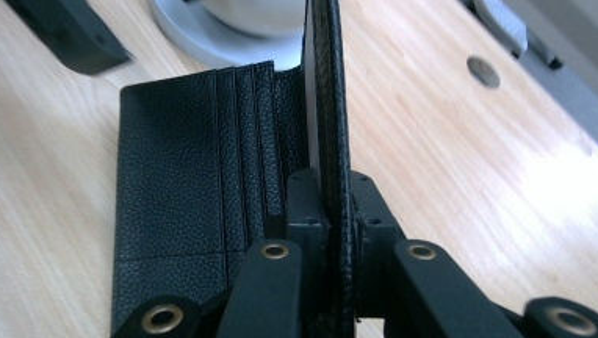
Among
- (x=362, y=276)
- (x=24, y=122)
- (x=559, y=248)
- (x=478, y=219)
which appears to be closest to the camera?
(x=362, y=276)

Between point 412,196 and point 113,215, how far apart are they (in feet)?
0.70

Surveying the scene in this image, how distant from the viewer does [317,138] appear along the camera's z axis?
0.364ft

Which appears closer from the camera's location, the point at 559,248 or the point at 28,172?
the point at 28,172

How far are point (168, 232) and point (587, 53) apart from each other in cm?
143.4

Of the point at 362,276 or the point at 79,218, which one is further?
the point at 79,218

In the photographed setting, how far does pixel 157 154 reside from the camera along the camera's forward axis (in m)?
0.17

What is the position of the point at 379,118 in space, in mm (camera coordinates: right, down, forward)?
(72, -45, 305)

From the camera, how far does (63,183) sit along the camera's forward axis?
0.19 m

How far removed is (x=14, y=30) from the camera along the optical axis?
0.717 feet

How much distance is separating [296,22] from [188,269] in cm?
18.3

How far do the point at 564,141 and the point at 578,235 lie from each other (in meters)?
0.13

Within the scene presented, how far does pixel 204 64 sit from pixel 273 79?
11.2cm

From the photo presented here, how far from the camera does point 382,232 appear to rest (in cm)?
7.6

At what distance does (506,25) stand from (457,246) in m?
1.77

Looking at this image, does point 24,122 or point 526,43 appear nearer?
point 24,122

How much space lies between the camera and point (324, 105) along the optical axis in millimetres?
87

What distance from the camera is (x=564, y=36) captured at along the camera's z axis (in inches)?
44.51

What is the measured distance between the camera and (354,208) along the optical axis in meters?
0.08

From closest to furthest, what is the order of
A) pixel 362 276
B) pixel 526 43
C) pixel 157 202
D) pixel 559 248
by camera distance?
pixel 362 276
pixel 157 202
pixel 559 248
pixel 526 43

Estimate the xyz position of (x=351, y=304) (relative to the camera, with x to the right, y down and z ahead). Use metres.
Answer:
(0.012, 0.030, 0.075)

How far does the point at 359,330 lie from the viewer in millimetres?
209

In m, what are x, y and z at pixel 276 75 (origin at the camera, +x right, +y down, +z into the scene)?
(-0.012, -0.048, 0.175)
